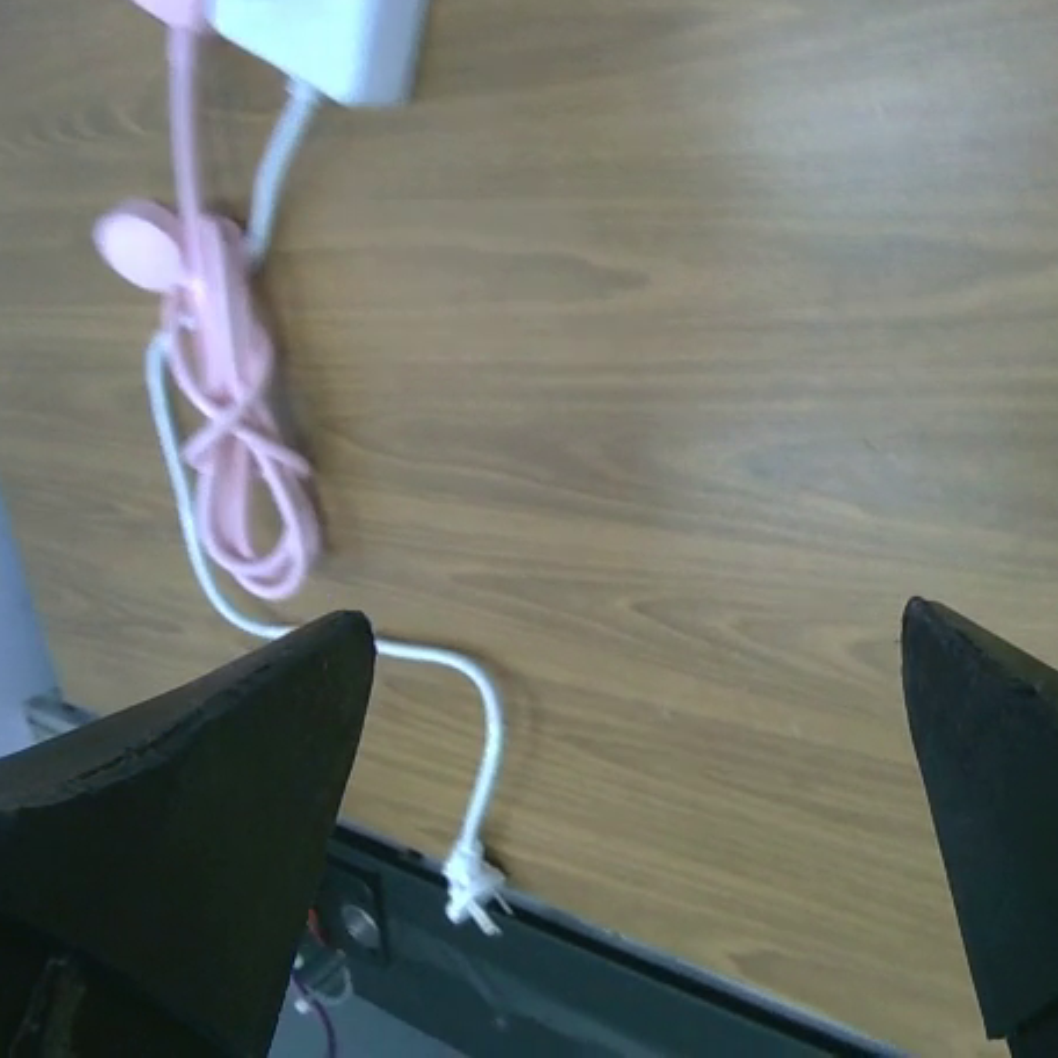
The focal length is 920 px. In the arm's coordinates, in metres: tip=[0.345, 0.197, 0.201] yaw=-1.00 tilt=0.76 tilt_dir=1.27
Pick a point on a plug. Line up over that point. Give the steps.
Plug: at (339, 26)
Going straight down, the gripper lands at: (932, 424)
Error right in the picture ≈ -0.198 m
Error up in the picture ≈ 0.126 m
Picture right, in the arm's axes = (cos(yaw), sin(yaw)) = (cos(-1.00), sin(-1.00)) = (0.540, -0.841)
Picture up, in the arm's axes = (-sin(yaw), cos(yaw)) = (0.841, 0.540)
Move = error right × picture right + error up × picture up = -0.198 × (0.540, -0.841) + 0.126 × (0.841, 0.540) = (-0.001, 0.235) m
New position = tip + move = (0.345, 0.197) + (-0.001, 0.235) = (0.344, 0.432) m
Distance to move = √((-0.001)² + 0.235²) = 0.235 m
Lined up to begin with (within 0.02 m)? 0.235 ≥ 0.02, so no
